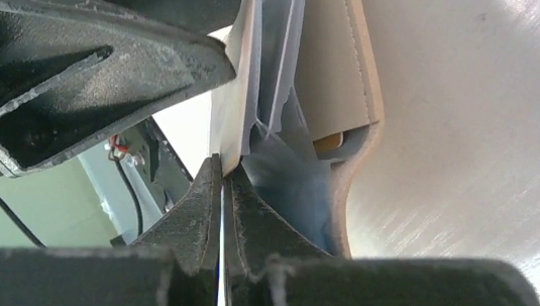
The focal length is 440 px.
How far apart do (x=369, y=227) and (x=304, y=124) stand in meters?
0.06

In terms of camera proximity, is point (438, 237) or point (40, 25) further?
point (438, 237)

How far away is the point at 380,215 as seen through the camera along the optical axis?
0.536ft

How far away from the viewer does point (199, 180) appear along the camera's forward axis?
11.7cm

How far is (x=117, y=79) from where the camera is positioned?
125 mm

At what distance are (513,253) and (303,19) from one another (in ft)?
0.28

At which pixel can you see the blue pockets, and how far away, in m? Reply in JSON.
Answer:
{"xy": [291, 170], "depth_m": 0.144}

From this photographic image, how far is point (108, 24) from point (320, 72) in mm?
63

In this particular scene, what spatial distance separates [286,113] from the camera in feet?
0.45

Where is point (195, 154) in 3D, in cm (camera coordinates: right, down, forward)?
(-5.3, 0.0, 30.0)

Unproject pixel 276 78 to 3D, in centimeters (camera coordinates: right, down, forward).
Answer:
(0.1, -2.2, 13.0)

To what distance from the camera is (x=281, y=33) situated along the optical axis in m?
0.13

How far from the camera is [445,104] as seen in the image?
12.0 centimetres

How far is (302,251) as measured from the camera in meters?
0.08

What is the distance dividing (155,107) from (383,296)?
10.9 centimetres

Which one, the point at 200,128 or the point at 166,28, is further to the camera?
the point at 200,128

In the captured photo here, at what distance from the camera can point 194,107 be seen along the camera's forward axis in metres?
0.27

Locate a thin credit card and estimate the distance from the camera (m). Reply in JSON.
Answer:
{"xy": [241, 79], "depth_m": 0.129}

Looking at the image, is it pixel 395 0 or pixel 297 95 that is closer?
pixel 395 0
